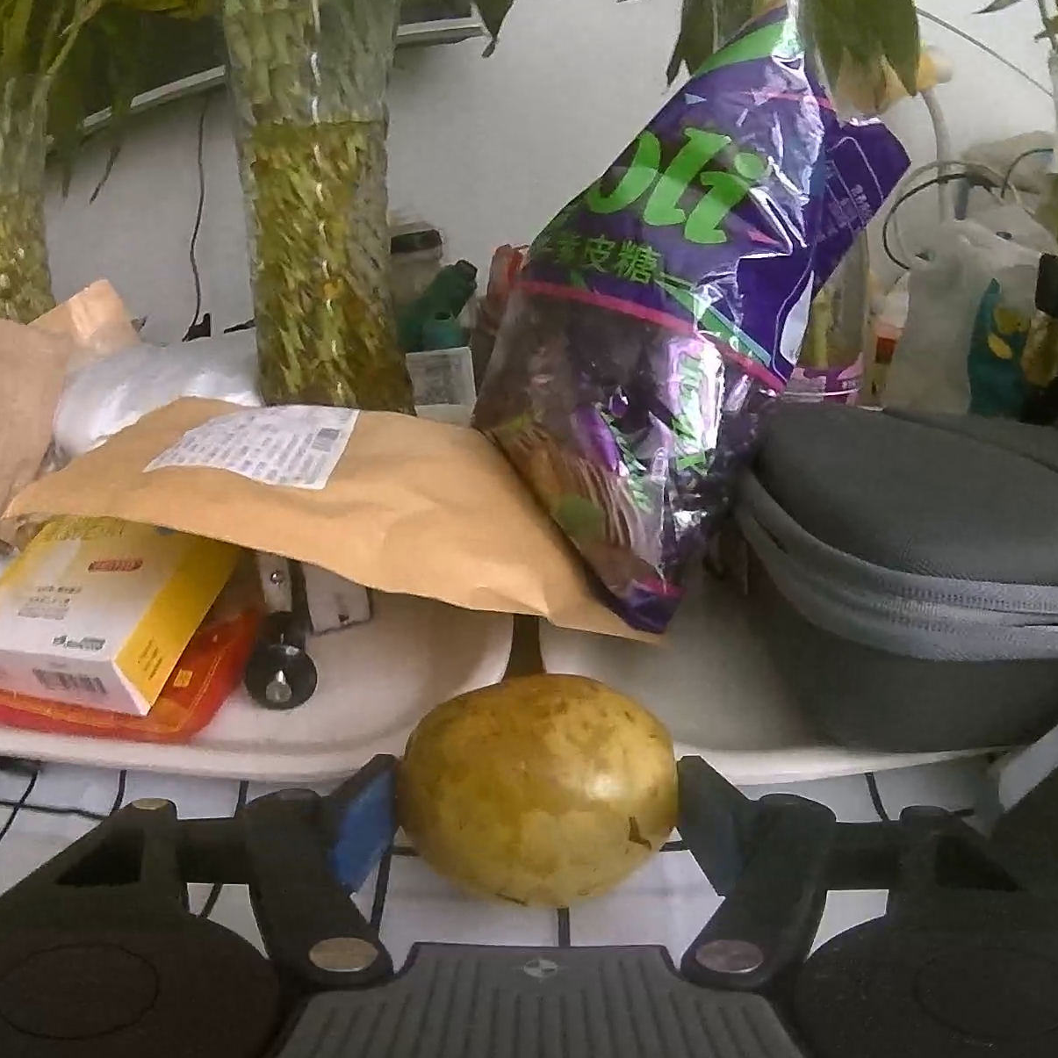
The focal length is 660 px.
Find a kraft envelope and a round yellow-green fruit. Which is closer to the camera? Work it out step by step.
Kraft envelope: at (320, 499), depth ≈ 17.5 cm
Round yellow-green fruit: at (539, 788), depth ≈ 12.9 cm
Depths: 12.9 < 17.5
Closer: round yellow-green fruit
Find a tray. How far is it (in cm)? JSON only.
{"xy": [337, 744], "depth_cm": 18.5}
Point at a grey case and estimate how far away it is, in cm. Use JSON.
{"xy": [978, 560], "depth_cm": 13.1}
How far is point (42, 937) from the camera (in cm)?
4.4
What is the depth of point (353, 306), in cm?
26.3
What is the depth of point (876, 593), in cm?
13.9
